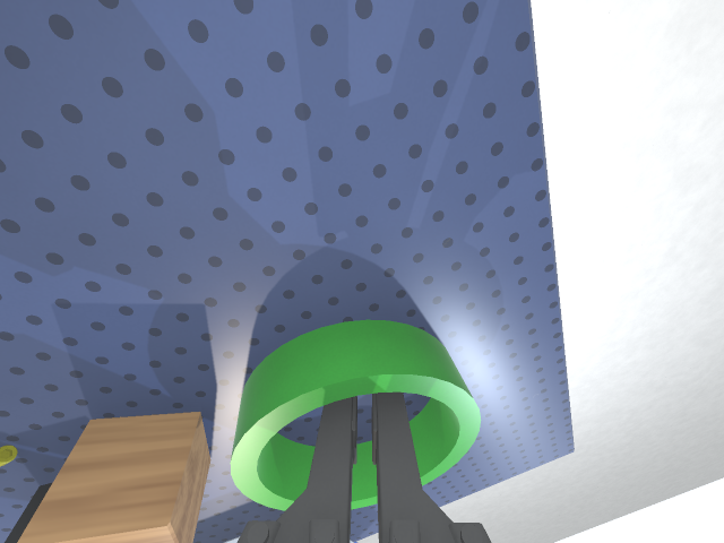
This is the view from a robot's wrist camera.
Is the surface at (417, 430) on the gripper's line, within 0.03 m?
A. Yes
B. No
B
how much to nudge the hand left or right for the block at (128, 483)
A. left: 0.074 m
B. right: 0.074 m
A
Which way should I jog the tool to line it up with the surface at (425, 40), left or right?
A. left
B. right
B
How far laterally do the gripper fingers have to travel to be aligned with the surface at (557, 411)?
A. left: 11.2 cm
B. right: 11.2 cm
B
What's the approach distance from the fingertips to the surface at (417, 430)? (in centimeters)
1.5 cm
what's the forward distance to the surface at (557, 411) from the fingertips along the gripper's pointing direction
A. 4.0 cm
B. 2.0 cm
A
